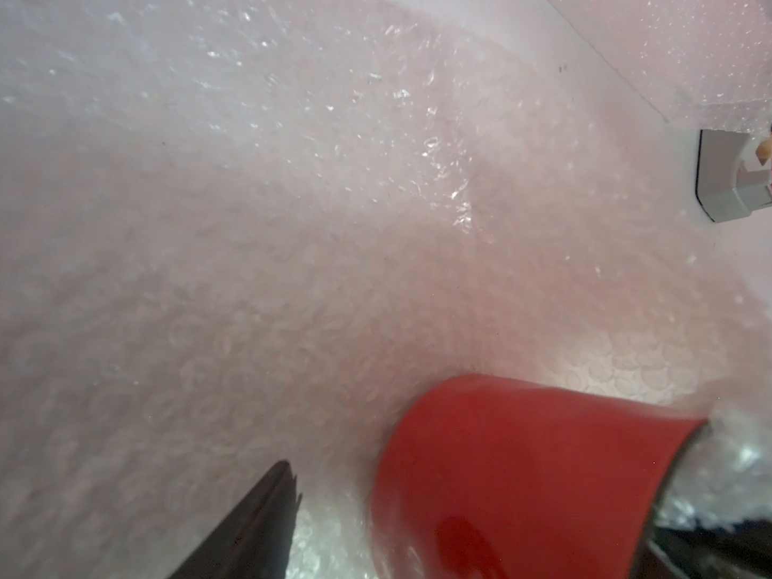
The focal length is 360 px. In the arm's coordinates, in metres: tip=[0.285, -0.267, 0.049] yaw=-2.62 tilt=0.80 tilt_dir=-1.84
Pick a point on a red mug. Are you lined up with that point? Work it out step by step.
Red mug: at (515, 465)
Where the gripper would land if it went straight down: (361, 445)
Error right in the image ≈ 0.016 m
Error up in the image ≈ 0.007 m (measured in the arm's xy plane; from this camera angle, the point appears below the landing spot)
Image right, in the arm's axes = (cos(yaw), sin(yaw)) = (cos(-2.62), sin(-2.62)) = (-0.867, -0.498)
Image up, in the arm's axes = (-sin(yaw), cos(yaw)) = (0.498, -0.867)
Move = error right · image right + error up · image up = 0.016 · (-0.867, -0.498) + 0.007 · (0.498, -0.867) = (-0.010, -0.014) m
Target = tip + move = (0.285, -0.267) + (-0.010, -0.014) = (0.275, -0.281) m
Length of the move = √((-0.010)² + (-0.014)²) = 0.017 m
Lined up (within 0.02 m)? 0.017 < 0.02, so yes
